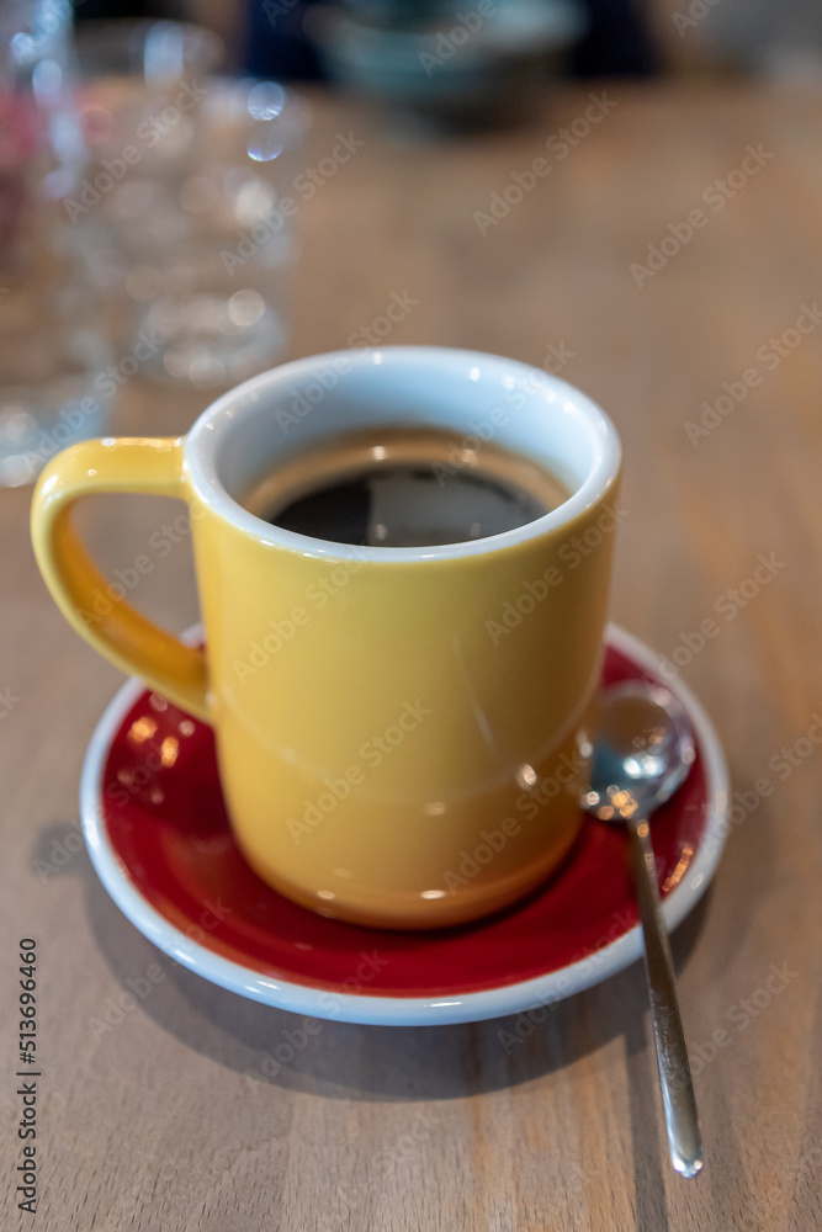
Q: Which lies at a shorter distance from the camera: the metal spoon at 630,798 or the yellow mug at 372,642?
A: the yellow mug
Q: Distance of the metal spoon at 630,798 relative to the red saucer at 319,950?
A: 7.5 cm
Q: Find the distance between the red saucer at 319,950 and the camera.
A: 29.9 cm
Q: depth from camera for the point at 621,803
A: 32.8 cm
